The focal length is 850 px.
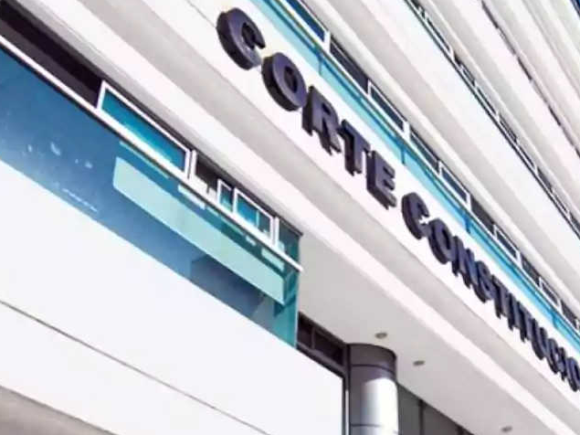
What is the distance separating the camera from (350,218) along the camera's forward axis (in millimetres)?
10980

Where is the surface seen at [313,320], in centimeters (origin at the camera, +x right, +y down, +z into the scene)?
(34, 143, 1185)

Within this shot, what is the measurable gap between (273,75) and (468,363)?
5.97 meters

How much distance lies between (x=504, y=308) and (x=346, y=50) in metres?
5.25

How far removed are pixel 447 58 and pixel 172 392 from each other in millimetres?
12082

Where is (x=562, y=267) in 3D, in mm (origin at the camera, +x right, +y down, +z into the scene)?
(6497, 1188, 19862)

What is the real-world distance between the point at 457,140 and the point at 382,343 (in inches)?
207

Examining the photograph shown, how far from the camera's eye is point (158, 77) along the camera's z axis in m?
8.65

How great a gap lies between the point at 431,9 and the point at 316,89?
808 centimetres

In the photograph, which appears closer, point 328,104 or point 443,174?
point 328,104

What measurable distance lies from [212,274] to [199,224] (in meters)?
0.49

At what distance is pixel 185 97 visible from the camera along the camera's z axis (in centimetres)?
896

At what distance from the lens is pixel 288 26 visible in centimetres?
1098

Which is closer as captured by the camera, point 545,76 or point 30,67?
point 30,67

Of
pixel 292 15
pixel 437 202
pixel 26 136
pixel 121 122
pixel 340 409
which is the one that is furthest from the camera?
pixel 437 202

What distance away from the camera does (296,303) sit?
9.24m

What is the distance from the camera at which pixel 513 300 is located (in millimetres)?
15174

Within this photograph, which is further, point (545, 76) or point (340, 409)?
point (545, 76)

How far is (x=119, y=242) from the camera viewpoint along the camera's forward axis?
6.90m

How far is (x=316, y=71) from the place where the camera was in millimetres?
11170

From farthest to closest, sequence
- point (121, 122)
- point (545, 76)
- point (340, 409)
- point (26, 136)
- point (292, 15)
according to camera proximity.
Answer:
1. point (545, 76)
2. point (292, 15)
3. point (340, 409)
4. point (121, 122)
5. point (26, 136)

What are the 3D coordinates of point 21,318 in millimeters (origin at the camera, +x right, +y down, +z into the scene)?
(-1827, 690, 5946)

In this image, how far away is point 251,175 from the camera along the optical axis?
9436 millimetres
